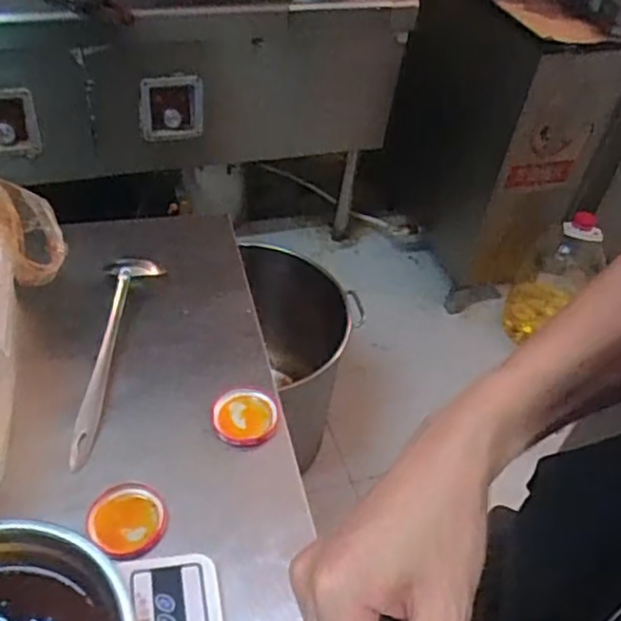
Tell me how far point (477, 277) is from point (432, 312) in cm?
21.0

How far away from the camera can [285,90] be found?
1.629m

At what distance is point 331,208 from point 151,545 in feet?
5.876

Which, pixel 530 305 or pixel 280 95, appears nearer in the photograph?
pixel 280 95

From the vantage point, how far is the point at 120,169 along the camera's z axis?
1.614 metres

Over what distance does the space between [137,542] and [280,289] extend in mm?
1036

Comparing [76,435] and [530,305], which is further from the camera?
[530,305]

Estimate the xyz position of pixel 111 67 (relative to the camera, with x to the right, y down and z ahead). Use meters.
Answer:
(-0.410, -0.500, 1.376)

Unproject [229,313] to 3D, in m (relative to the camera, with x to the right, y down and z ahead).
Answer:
(-0.092, 0.003, 0.757)

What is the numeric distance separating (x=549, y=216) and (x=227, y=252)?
1246 millimetres

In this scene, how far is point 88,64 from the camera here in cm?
136.1

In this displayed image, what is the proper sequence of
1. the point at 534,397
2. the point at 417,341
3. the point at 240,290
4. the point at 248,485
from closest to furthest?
1. the point at 534,397
2. the point at 248,485
3. the point at 240,290
4. the point at 417,341

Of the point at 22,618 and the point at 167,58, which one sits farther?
the point at 167,58

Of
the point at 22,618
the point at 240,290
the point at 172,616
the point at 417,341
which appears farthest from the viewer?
the point at 417,341

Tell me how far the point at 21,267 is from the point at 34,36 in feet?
2.785

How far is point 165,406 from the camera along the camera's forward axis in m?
0.668

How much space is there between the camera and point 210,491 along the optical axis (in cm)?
60.2

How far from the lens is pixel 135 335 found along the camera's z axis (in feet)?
2.333

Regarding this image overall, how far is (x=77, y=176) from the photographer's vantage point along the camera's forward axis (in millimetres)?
1576

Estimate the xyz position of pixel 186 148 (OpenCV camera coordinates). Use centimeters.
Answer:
(-30.4, -39.8, 164.3)

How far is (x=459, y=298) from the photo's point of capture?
1.941 metres

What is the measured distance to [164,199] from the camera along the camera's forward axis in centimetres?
171.9

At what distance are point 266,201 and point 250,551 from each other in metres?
1.720
